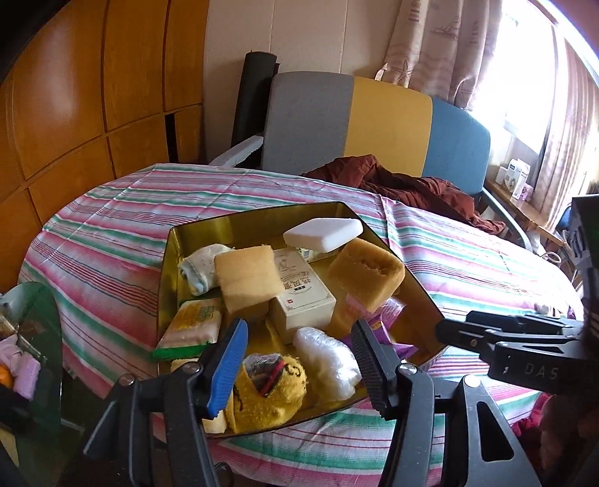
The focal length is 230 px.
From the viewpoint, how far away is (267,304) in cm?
21.7

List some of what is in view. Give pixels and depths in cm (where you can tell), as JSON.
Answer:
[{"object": "clear plastic bag", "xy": [327, 360]}, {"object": "yellow sock", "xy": [275, 391], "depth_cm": 14.8}, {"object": "gold tin", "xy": [258, 219], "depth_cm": 34.5}]

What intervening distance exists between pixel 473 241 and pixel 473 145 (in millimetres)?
749

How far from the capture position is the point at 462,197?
57.8 cm

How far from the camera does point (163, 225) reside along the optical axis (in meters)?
0.383

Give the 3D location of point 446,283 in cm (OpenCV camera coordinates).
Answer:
(24.3, 3.4, 32.1)

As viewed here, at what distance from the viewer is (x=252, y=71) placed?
2.776 feet

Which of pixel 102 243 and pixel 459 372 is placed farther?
pixel 102 243

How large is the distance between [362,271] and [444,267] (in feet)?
0.772

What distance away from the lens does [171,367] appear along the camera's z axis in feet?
0.463

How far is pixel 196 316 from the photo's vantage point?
0.661ft

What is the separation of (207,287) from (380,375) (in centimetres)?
22.8

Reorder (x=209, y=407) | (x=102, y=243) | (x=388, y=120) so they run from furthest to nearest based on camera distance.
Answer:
1. (x=388, y=120)
2. (x=102, y=243)
3. (x=209, y=407)

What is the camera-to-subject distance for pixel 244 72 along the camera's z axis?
0.866 m

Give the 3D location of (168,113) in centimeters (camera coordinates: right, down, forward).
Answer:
(-65.0, -75.0, 84.1)

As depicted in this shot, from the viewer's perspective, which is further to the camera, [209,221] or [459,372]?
[209,221]

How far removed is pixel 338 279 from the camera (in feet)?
0.763

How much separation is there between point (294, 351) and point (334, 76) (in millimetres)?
1103
